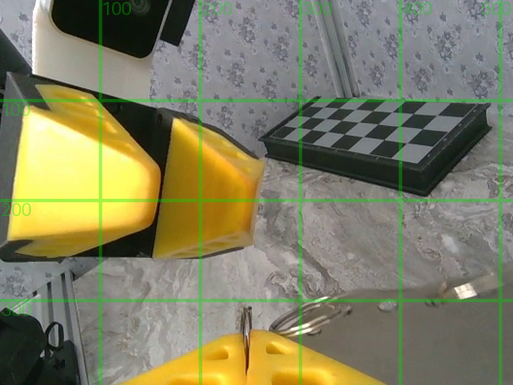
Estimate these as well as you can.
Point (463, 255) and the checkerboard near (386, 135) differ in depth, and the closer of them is point (463, 255).
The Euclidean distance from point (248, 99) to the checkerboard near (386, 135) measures 0.318 m.
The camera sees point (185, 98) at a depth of 0.740 m.
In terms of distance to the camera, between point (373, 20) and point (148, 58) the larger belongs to point (373, 20).
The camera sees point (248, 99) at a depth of 0.808 m.
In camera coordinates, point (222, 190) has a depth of 0.120 m.
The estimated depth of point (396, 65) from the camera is 0.769 m.
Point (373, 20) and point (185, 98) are 0.397 m apart.
